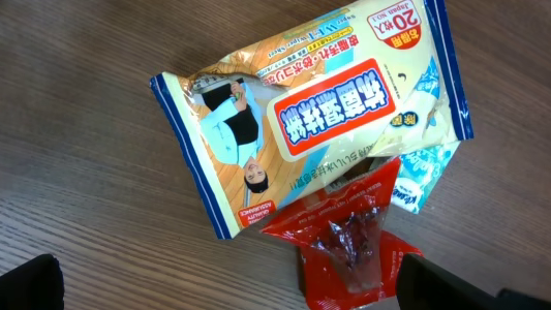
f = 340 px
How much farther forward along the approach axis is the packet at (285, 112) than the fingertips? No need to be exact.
16 centimeters.
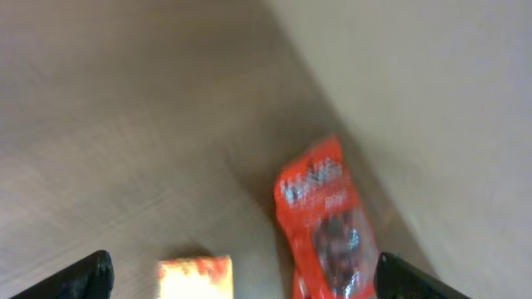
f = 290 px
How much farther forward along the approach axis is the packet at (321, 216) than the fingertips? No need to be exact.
16 centimeters.
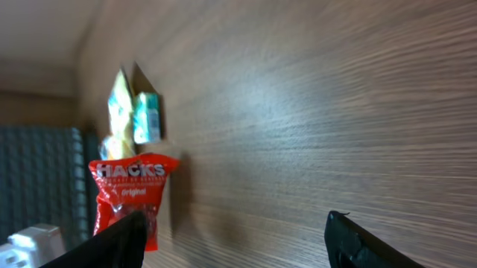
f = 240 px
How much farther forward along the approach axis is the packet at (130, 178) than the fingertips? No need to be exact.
15 centimeters.
